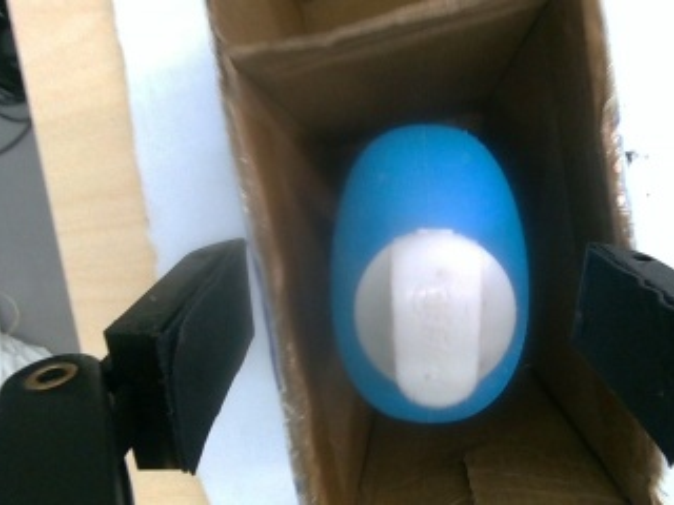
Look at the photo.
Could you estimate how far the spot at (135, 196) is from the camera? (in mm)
328 mm.
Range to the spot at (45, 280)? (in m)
1.102 m.
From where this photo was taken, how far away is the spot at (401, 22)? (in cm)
12.2 cm.
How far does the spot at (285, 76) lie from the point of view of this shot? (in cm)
13.9 cm.
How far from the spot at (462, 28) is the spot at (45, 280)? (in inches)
47.5 in.
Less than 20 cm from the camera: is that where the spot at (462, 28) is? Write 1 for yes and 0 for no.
1
